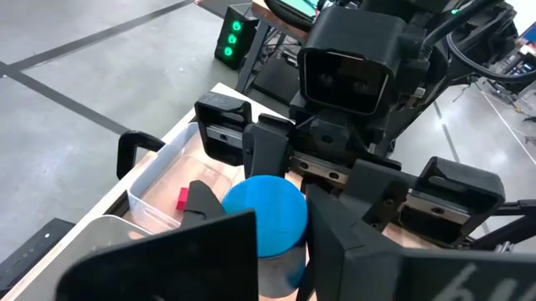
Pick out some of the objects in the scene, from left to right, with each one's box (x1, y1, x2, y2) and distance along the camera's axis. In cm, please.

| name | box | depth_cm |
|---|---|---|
| clear plastic bin | [127, 123, 244, 233] | 45.7 |
| red block | [176, 187, 188, 212] | 45.0 |

